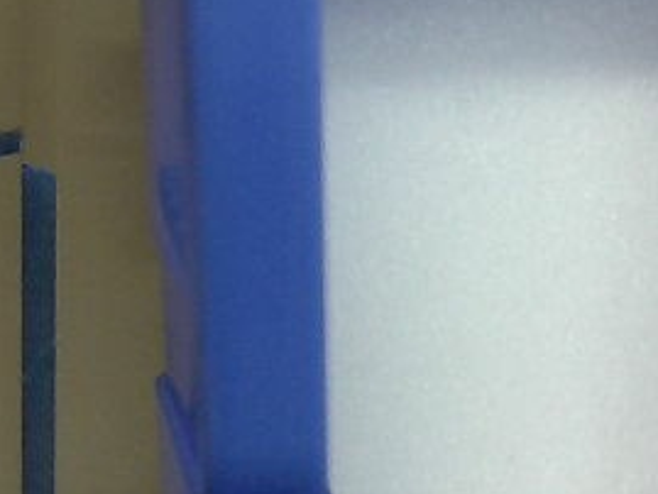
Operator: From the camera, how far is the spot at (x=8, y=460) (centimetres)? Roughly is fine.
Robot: 34
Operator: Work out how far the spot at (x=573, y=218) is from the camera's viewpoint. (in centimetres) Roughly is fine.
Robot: 24
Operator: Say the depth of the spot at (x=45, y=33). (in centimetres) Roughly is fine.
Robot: 31
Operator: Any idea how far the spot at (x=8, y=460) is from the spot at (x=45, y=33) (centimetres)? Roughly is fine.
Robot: 13
